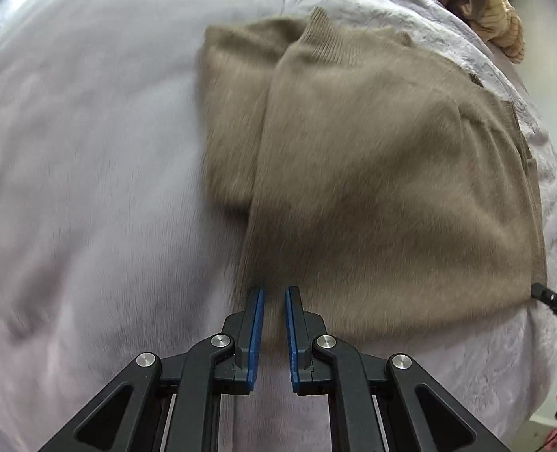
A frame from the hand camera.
Tell me how far into the scene the surface at 292,216 sits, measured from the camera. Measure in inches. Just the number. 4.9
How far is the surface at 326,109 to the surface at 311,153 (inches)? Just the number. 1.4
Guess how far the surface at 371,284 is from the lens. Measure in inches. Just the number. 5.3
